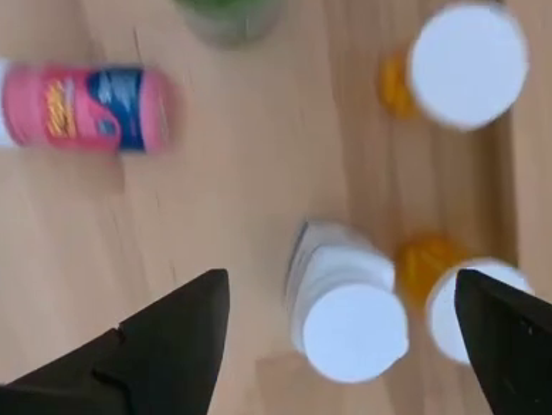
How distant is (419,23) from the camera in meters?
0.222

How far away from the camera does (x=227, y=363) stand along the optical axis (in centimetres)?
25.0

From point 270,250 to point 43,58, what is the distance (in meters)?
0.141

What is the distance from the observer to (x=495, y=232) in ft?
0.794

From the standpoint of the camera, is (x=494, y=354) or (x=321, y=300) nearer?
(x=494, y=354)

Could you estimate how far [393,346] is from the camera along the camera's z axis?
0.165 m

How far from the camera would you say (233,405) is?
255mm

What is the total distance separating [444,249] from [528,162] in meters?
0.057

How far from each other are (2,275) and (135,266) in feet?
0.215

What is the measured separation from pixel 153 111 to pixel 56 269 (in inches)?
4.03

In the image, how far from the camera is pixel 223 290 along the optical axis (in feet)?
0.324

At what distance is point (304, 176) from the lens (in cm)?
23.4

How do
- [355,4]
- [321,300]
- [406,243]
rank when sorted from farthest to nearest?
[406,243]
[355,4]
[321,300]

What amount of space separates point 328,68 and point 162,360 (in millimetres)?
186

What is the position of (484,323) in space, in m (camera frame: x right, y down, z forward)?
(0.042, 0.023, 0.089)

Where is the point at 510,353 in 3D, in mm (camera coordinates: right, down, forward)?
(43, 27, 81)

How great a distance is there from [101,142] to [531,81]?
0.183 m

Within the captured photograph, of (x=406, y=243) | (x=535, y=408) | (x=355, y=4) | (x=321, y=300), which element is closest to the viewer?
(x=535, y=408)

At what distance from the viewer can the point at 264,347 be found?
0.818ft

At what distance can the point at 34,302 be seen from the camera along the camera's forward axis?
0.789 ft

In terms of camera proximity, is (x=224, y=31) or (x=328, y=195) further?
(x=328, y=195)

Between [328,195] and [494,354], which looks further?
[328,195]

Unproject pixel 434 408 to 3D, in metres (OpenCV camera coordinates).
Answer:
(0.092, 0.116, 0.259)
